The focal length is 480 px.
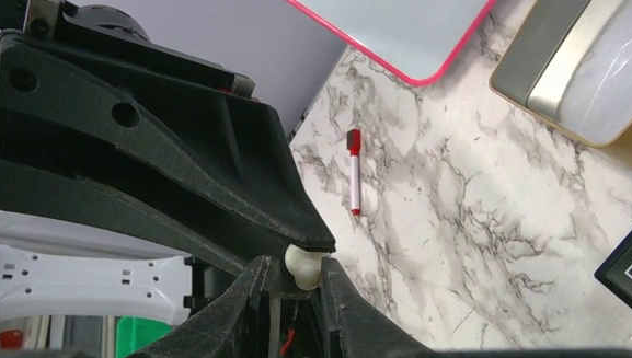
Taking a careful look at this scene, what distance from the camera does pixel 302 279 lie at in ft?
0.509

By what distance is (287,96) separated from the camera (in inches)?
29.00

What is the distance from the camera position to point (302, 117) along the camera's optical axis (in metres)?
0.754

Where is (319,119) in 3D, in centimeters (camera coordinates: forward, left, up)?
(66.4, -0.5, 8.1)

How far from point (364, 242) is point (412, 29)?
0.733 feet

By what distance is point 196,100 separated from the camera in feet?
0.606

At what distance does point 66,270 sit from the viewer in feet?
1.469

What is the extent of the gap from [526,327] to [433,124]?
214 mm

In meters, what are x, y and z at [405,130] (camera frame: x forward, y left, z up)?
(0.506, -0.095, 0.050)

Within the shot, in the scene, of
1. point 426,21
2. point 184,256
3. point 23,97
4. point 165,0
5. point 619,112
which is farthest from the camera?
point 165,0

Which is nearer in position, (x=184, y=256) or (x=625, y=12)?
(x=625, y=12)

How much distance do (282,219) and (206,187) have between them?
0.028m

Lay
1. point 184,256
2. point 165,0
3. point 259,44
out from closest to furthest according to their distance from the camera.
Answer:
point 184,256 < point 165,0 < point 259,44

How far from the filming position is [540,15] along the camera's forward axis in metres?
0.353

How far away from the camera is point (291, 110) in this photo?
75.3cm

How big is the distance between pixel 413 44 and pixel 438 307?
242 millimetres

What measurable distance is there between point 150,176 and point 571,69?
321 millimetres

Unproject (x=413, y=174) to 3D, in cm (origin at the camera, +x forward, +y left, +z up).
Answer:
(48.1, -9.8, 0.4)

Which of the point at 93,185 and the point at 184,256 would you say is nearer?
the point at 93,185

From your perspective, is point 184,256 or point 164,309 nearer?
point 164,309

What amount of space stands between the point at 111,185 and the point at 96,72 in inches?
1.55

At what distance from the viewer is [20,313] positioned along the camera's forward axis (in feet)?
1.406

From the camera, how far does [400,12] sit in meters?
0.445
